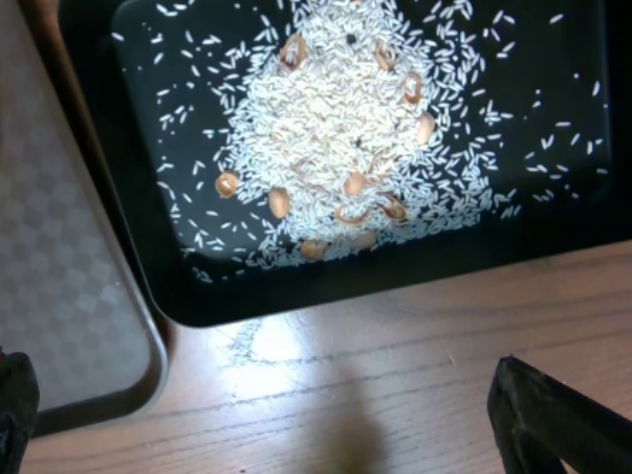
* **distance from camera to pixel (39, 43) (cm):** 23
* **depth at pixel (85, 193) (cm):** 26
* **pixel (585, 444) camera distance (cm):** 8
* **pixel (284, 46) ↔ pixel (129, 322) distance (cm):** 19
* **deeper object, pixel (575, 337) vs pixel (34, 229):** pixel (575, 337)
